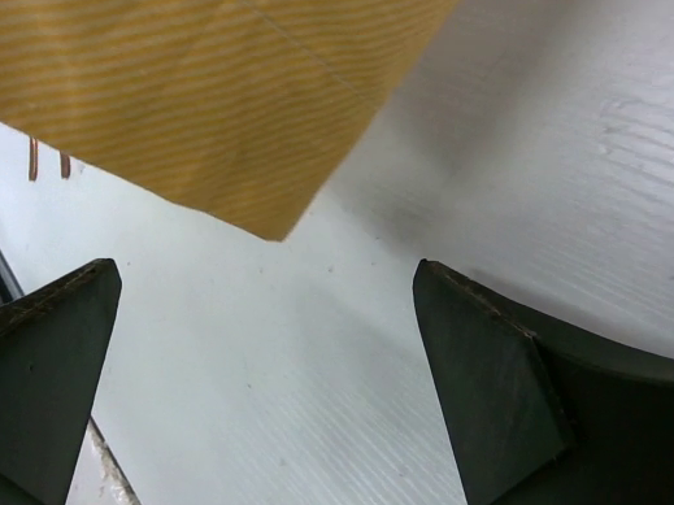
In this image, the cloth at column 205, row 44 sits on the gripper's left.
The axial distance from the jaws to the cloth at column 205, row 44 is 8 mm.
